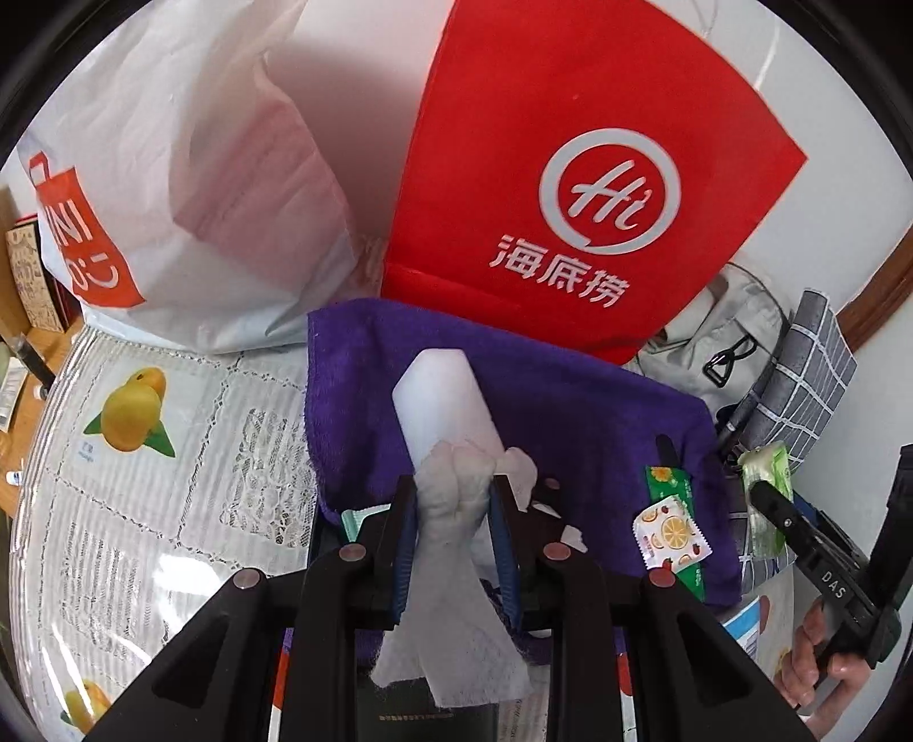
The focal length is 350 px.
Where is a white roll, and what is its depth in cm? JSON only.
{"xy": [441, 400], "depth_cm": 18.3}
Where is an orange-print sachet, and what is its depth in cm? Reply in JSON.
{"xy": [671, 530], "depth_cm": 22.6}
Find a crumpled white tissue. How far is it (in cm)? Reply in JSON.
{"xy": [451, 576], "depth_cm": 10.9}
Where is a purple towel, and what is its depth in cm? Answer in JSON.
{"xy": [571, 410], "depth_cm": 27.0}
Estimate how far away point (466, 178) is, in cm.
16.4
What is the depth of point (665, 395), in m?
0.284
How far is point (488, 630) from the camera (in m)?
0.103
